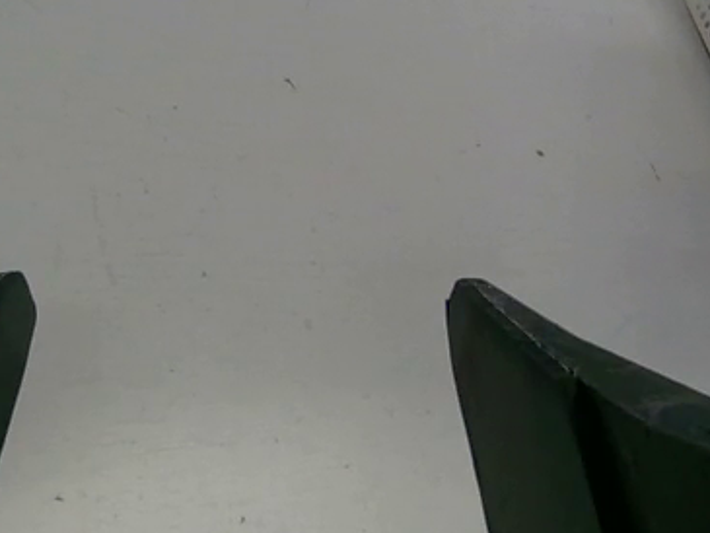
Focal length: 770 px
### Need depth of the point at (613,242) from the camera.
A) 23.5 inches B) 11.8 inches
A

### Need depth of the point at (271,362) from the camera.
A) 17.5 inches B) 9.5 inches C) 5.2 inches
A

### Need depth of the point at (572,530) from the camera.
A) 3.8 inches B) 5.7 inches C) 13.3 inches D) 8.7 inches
A

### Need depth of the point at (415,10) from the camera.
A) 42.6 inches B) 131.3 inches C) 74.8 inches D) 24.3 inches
D

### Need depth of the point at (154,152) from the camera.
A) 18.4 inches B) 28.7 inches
A

